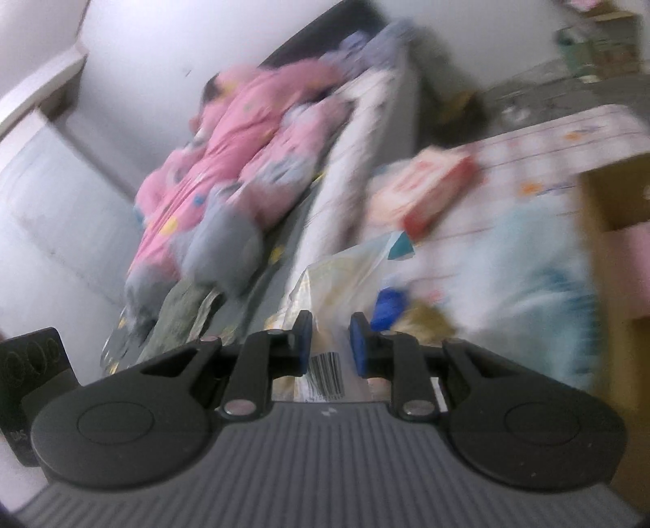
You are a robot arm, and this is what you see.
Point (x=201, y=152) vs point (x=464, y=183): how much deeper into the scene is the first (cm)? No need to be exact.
Close to 97 centimeters.
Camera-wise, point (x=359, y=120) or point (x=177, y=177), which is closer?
Point (x=359, y=120), it seems.
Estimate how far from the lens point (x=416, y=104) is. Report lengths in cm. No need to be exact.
Around 123 centimeters.
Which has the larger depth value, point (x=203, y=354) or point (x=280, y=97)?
Point (x=280, y=97) is farther.
